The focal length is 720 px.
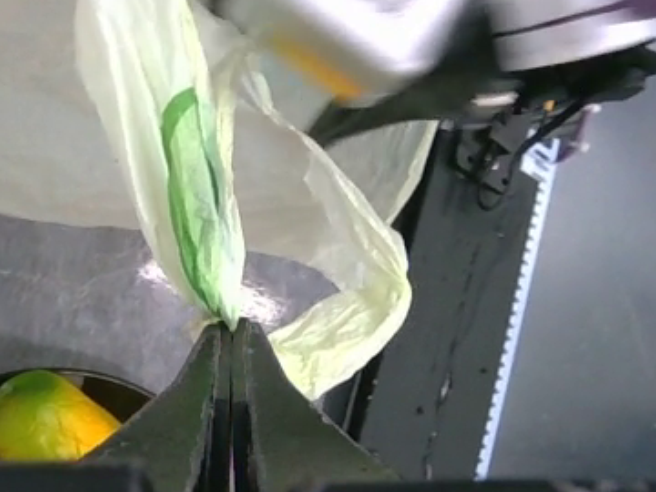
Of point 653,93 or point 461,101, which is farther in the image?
point 653,93

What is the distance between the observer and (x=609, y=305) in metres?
0.67

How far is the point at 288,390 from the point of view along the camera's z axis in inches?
4.15

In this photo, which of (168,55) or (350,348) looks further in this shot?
(350,348)

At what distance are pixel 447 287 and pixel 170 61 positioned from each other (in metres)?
0.45

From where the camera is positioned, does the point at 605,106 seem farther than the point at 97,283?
Yes

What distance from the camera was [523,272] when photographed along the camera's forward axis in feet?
2.00

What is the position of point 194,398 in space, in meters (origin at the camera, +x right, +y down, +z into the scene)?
(-0.019, 0.022, 0.100)

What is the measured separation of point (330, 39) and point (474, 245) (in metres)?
0.44

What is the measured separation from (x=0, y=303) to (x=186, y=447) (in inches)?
12.80

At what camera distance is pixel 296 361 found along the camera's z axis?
0.17 m

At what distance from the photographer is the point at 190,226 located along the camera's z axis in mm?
127

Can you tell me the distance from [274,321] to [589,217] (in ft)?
1.11

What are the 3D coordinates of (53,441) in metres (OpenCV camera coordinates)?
(-0.125, 0.090, 0.313)

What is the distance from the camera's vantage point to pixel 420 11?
150mm

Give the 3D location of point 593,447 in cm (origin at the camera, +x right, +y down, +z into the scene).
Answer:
(22.6, 17.4, 64.4)

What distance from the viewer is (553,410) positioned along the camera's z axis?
0.62 metres

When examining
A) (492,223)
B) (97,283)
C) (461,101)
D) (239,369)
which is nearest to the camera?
(239,369)

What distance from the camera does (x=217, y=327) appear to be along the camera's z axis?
13.8 centimetres

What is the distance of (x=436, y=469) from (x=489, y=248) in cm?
17.6

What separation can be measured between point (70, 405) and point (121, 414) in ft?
0.18

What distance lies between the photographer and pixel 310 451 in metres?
0.08

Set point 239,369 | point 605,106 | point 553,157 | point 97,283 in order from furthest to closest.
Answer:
point 605,106 → point 553,157 → point 97,283 → point 239,369
